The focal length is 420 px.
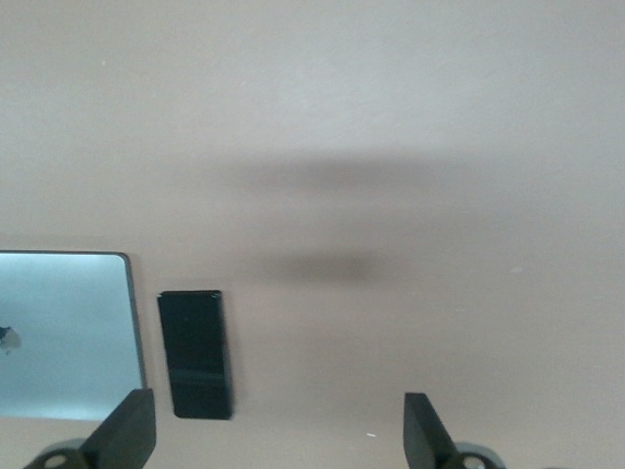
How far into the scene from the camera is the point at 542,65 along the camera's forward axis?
38.3 cm

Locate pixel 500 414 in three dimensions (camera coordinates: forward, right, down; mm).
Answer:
(470, 214, 205)

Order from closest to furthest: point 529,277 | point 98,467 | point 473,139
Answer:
point 98,467, point 473,139, point 529,277

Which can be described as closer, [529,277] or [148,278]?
[529,277]

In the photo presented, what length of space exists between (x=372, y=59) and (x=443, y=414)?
38.9 cm

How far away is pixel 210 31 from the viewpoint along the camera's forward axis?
398 mm

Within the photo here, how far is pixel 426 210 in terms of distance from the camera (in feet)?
1.385

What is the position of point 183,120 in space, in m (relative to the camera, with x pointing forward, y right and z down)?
(0.420, -0.128, -0.112)

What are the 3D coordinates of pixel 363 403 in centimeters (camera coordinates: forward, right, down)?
(48.1, 5.9, 19.6)

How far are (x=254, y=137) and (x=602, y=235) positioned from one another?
35.7cm

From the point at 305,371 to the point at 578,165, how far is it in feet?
1.149

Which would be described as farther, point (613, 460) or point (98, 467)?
point (613, 460)

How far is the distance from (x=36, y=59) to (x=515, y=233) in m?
0.503

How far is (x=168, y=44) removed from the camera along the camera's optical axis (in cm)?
40.4

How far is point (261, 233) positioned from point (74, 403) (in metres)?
0.319

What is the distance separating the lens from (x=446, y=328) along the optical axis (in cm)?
45.0

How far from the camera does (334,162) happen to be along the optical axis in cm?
41.8

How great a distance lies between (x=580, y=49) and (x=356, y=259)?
10.93 inches

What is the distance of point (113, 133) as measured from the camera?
428 mm

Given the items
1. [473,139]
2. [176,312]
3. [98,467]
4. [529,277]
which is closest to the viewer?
[98,467]

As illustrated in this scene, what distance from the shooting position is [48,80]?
1.380 ft

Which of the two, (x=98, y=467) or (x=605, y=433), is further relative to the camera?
(x=605, y=433)

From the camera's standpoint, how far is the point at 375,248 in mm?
436
